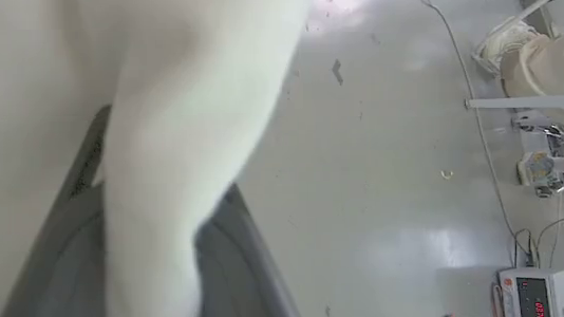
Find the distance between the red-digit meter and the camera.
6.0 ft.
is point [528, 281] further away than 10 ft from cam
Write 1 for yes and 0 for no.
0
